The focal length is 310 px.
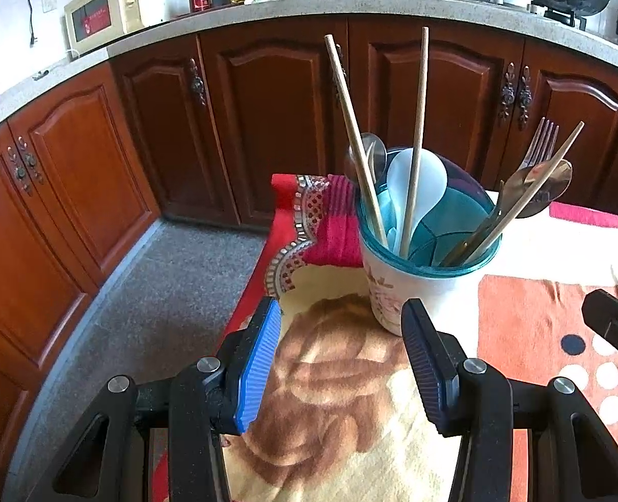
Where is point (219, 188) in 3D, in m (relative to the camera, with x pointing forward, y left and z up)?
(1.031, 0.310, 0.209)

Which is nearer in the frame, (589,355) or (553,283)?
(589,355)

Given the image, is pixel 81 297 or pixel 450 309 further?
pixel 81 297

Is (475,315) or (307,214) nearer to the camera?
(475,315)

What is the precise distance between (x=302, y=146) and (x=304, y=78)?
0.659 feet

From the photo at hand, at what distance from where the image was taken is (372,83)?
25.46 inches

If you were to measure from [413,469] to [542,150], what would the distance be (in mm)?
274

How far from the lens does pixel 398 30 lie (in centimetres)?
53.3

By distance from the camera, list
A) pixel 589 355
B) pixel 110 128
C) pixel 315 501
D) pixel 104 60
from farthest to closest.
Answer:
pixel 110 128, pixel 104 60, pixel 589 355, pixel 315 501

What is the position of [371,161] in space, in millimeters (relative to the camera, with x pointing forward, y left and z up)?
(225, -46, 67)

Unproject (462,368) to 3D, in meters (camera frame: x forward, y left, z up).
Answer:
(0.075, -0.041, -0.033)

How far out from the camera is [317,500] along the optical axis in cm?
19.1

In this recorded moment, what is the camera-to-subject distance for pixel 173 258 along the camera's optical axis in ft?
3.78

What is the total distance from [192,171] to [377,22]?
0.76 meters

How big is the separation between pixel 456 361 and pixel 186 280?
1109 millimetres

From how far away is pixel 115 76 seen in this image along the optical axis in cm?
79.7

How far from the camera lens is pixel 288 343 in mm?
304

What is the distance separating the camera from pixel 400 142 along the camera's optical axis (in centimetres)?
73.8

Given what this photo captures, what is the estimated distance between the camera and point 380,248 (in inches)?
8.49

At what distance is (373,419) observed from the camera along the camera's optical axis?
236 mm

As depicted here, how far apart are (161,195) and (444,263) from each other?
117.9cm

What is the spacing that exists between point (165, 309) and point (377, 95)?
0.93 m

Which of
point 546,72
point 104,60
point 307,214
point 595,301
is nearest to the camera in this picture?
point 595,301
